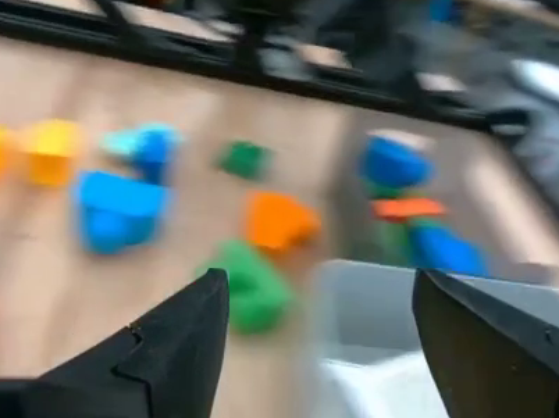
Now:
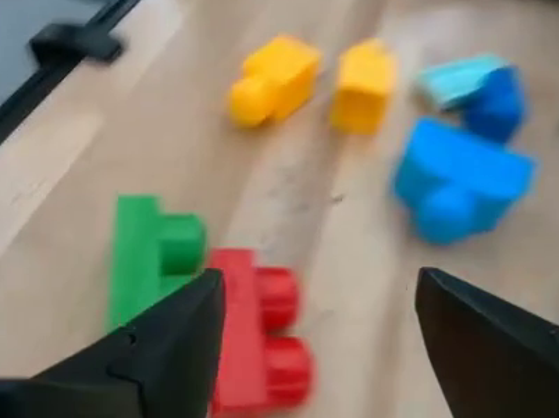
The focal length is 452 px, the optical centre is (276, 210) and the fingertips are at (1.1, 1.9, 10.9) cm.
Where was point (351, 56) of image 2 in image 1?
[38, 129]
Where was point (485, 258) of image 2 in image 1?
[143, 261]
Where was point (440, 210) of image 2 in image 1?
[100, 232]
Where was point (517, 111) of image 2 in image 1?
[163, 159]
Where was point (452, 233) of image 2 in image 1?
[113, 247]
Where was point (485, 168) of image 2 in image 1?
[133, 199]
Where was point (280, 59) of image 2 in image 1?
out of view
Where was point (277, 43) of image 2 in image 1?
out of view
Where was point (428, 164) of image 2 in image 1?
[87, 201]
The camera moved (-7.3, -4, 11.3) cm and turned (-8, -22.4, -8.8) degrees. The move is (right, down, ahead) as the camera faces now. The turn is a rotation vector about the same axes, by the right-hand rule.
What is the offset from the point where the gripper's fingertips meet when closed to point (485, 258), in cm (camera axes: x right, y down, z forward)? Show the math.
In image 1: (143, 261)
Lens distortion: small
With the camera's turn undone = (143, 261) rotated by (8, 22.4, 8.8) degrees = (322, 190)
Disparity in x = 322 - 485 = -163 px
Pixels from centre = 322 - 276 = 46 px
Depth = (focal length · move right - pixels from centre · move ahead) / disparity = (452 · (-7.3) - 46 · 11.3) / (-163) = (-3299.6 - 519.8) / (-163) = -3819.4 / (-163) = 23.4 cm
Right of the camera = (x - centre x) · depth / focal length = (485 - 276) · 23.4 / 452 = 10.8 cm
Down from the camera = (y - centre y) · depth / focal length = (258 - 210) · 23.4 / 452 = 2.5 cm
From the fingertips = (right, down, depth) - fingertips = (10.8, 2.5, 23.4) - (1.1, 1.9, 10.9) = (9.7, 0.6, 12.5) cm
Is that point where the fingertips would close? no
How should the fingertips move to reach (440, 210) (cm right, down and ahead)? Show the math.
In image 1: (100, 232)
Lens distortion: small
With the camera's turn undone = (100, 232) rotated by (8, 22.4, 8.8) degrees = (288, 156)
Disparity in x = 288 - 440 = -152 px
Pixels from centre = 288 - 276 = 12 px
Depth = (focal length · move right - pixels from centre · move ahead) / disparity = (452 · (-7.3) - 12 · 11.3) / (-152) = (-3299.6 - 135.6) / (-152) = -3435.2 / (-152) = 22.6 cm
Right of the camera = (x - centre x) · depth / focal length = (440 - 276) · 22.6 / 452 = 8.2 cm
Down from the camera = (y - centre y) · depth / focal length = (210 - 210) · 22.6 / 452 = 0.0 cm
From the fingertips = (right, down, depth) - fingertips = (8.2, 0.0, 22.6) - (1.1, 1.9, 10.9) = (7.1, -1.9, 11.7) cm
Is that point where the fingertips would close? no
